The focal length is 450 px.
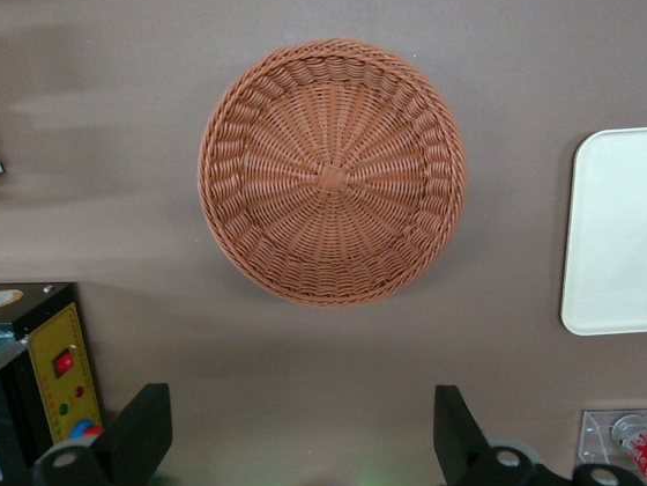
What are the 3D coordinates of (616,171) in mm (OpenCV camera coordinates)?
(352, -85, 523)

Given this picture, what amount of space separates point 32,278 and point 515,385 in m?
0.673

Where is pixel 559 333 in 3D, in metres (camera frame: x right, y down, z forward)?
(0.319, 0.122, 0.590)

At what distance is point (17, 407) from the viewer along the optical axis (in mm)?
514

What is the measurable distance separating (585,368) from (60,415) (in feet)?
2.270

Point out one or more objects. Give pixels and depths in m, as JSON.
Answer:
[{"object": "tray", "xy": [625, 229], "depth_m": 0.544}]

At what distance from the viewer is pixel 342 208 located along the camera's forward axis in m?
0.547

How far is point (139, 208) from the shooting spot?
56.9 cm

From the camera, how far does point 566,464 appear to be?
25.62 inches

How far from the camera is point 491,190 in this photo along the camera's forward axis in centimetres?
53.9

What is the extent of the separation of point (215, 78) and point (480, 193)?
1.119 ft

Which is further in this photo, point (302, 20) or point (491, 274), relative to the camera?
point (491, 274)

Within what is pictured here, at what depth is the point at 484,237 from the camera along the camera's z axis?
55.7 cm

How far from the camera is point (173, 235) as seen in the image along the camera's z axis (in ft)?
1.893

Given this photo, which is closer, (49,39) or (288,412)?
(49,39)

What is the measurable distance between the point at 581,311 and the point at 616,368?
0.353 feet

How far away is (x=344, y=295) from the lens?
1.763ft

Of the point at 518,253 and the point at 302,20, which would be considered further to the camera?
the point at 518,253
